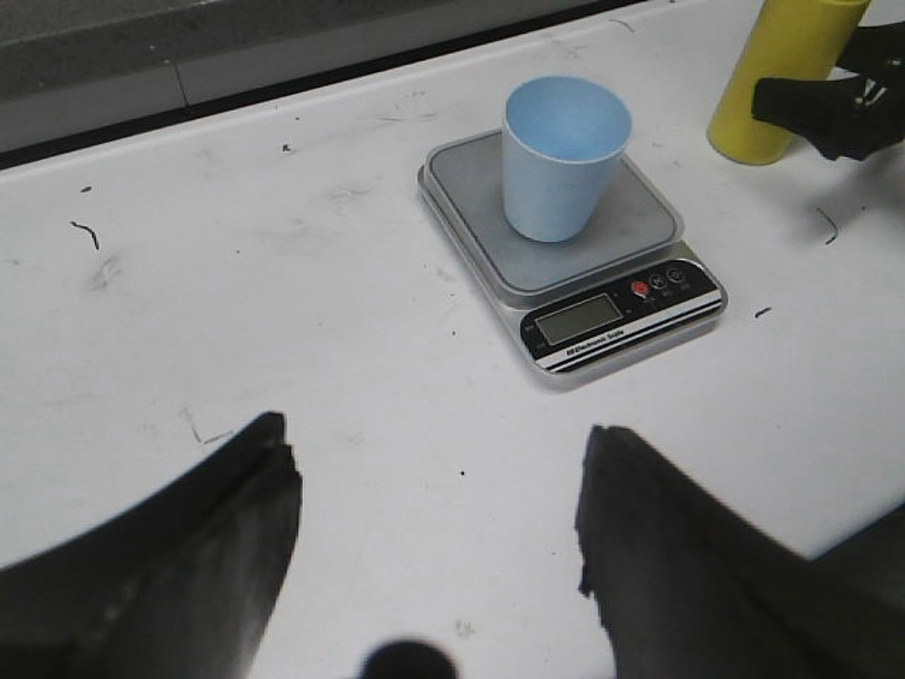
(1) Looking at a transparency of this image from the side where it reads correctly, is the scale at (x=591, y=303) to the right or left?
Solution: right
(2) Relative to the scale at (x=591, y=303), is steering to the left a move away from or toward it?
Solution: away from
